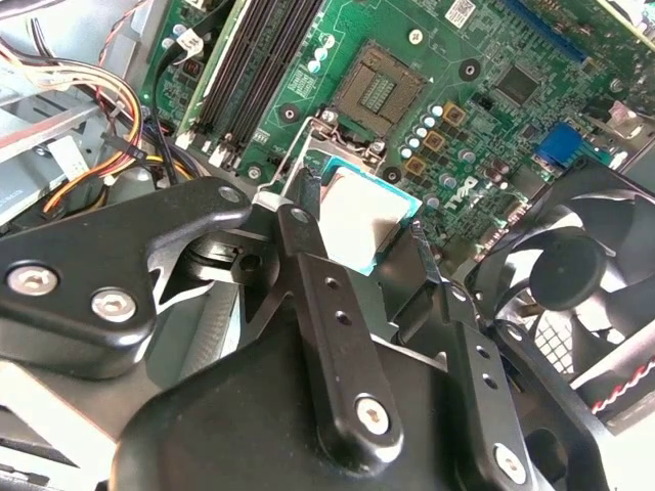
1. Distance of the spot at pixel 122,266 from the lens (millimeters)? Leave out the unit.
71
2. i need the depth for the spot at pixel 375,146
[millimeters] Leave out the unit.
248
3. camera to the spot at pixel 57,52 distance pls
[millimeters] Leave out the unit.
228
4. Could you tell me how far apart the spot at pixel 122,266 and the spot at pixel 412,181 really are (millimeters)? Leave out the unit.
218
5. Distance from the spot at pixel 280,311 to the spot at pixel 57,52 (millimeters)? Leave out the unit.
233
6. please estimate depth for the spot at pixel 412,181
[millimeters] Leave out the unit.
264
